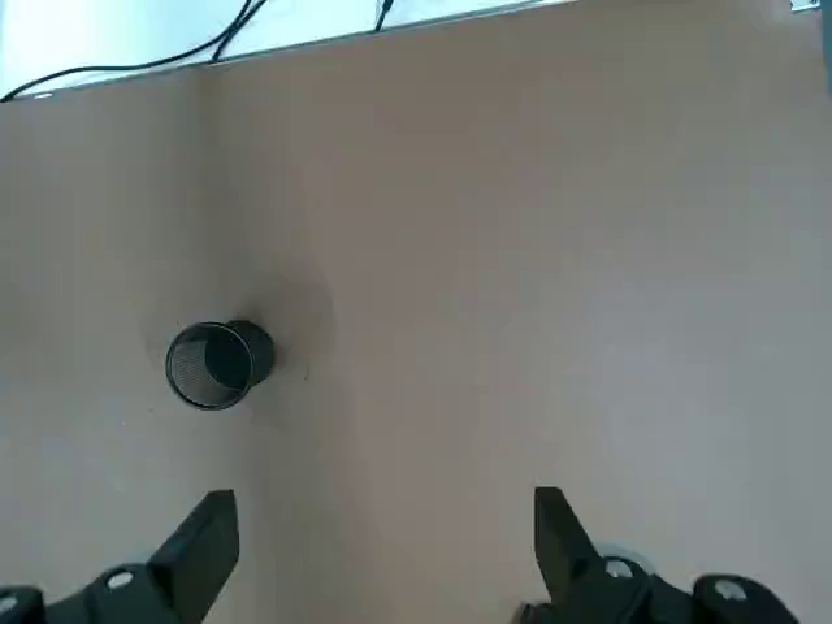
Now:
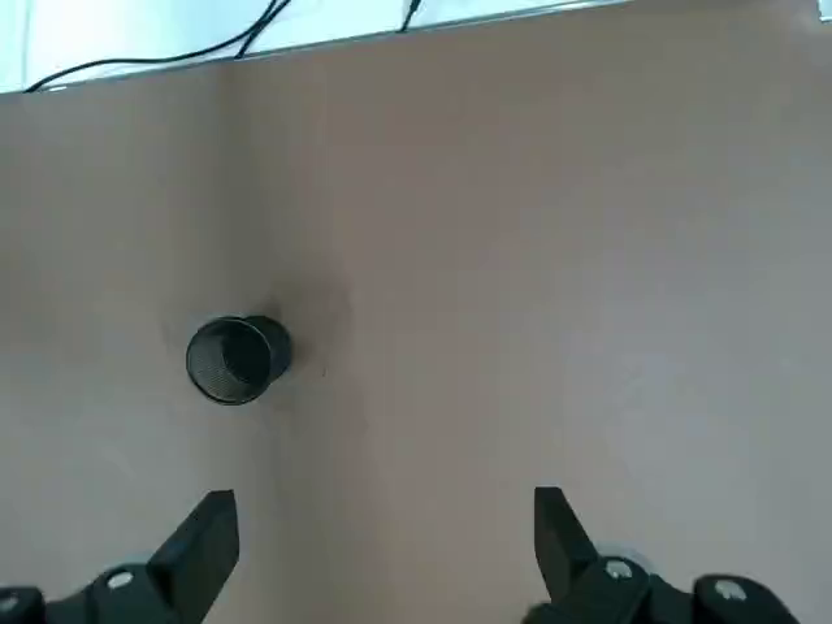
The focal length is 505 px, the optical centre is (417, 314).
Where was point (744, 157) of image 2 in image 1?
[721, 150]
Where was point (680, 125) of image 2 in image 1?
[657, 119]
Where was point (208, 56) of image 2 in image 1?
[183, 61]
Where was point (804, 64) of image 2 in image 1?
[778, 55]
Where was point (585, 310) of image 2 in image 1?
[567, 306]
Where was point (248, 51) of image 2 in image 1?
[223, 55]
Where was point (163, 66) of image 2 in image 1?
[137, 73]
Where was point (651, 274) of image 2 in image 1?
[633, 269]
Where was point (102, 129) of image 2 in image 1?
[77, 137]
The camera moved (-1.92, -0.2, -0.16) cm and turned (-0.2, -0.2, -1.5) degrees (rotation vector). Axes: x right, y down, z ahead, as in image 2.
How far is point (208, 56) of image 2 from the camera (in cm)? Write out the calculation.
In image 1: (183, 61)
Lens distortion: small
With the camera's turn undone = (183, 61) rotated by (0.2, 0.2, 1.5) degrees = (191, 53)
Disparity in x = 191 - 208 = -17 px
Pixels from centre = 191 - 417 = -226 px
Depth = (focal length · move right - pixels from centre · move ahead) / disparity = (505 · (-1.92) - (-226) · (-0.16)) / (-17) = (-969.6 - 36.16) / (-17) = -1005.76 / (-17) = 59.2 cm
